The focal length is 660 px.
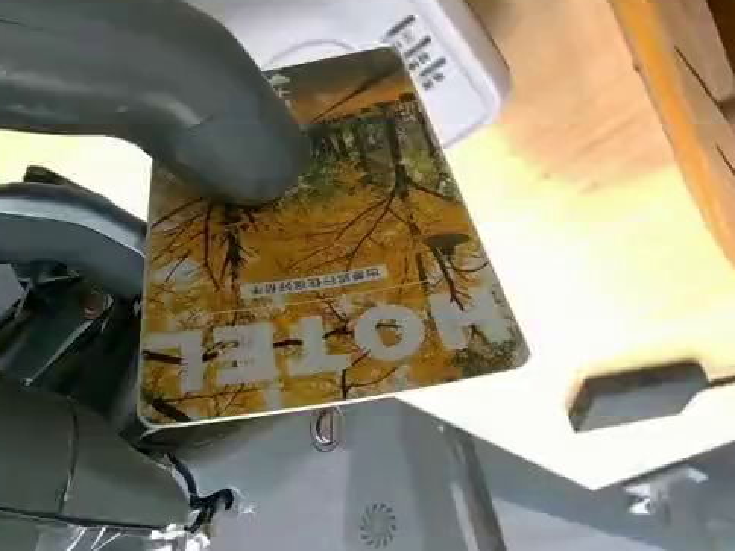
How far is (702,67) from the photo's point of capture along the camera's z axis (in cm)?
12.6

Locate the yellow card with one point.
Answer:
(327, 261)

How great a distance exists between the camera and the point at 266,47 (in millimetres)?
160

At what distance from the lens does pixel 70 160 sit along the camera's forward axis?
0.677ft

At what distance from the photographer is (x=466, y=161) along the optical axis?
0.768 feet
